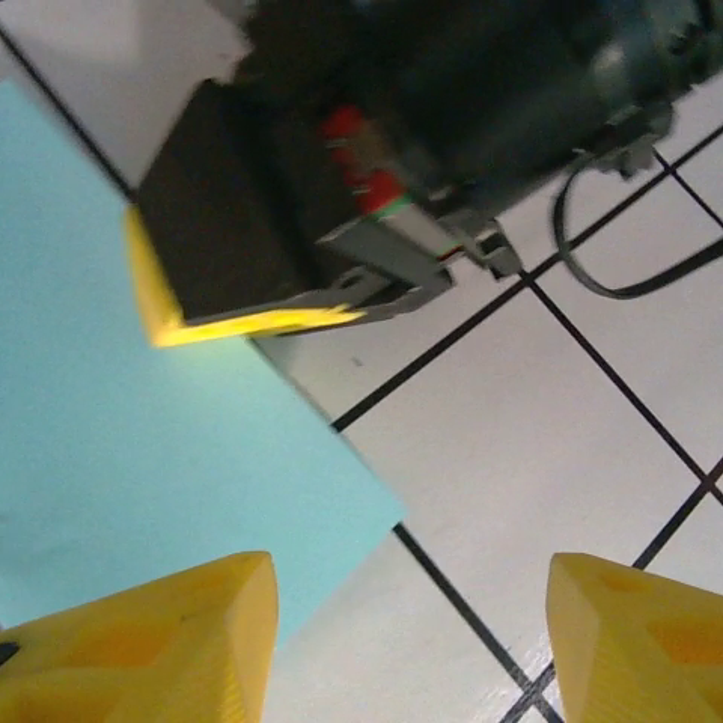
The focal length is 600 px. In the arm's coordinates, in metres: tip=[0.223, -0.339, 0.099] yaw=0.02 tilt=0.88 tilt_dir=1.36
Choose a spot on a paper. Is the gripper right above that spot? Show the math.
Paper: pixel (97, 463)
Where the gripper would land: (324, 592)
Gap right in the picture ~ -0.067 m
Gap up in the picture ~ 0.034 m
Picture right, in the arm's axes = (cos(yaw), sin(yaw)) = (cos(0.02), sin(0.02)) = (1.000, 0.020)
Picture up, in the arm's axes = (-sin(yaw), cos(yaw)) = (-0.020, 1.000)
Move = gap right * picture right + gap up * picture up = -0.067 * (1.000, 0.020) + 0.034 * (-0.020, 1.000) = (-0.068, 0.033) m
New position = tip + move = (0.223, -0.339) + (-0.068, 0.033) = (0.155, -0.306) m
Length of the move = sqrt((-0.068)**2 + 0.033**2) = 0.076 m
Lined up (within 0.02 m)? 0.076 >= 0.02, so no
